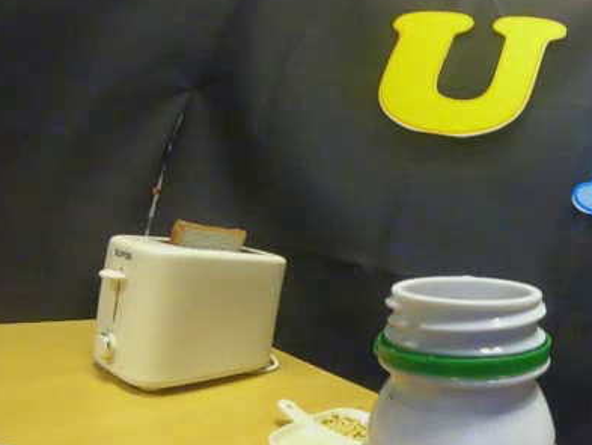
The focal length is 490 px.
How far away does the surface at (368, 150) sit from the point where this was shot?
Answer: 0.876 m
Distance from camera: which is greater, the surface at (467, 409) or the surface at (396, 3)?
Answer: the surface at (396, 3)
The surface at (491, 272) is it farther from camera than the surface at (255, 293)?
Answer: yes
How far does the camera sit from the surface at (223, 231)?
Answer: 0.619 m
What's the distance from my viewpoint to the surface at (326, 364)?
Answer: 0.828 m
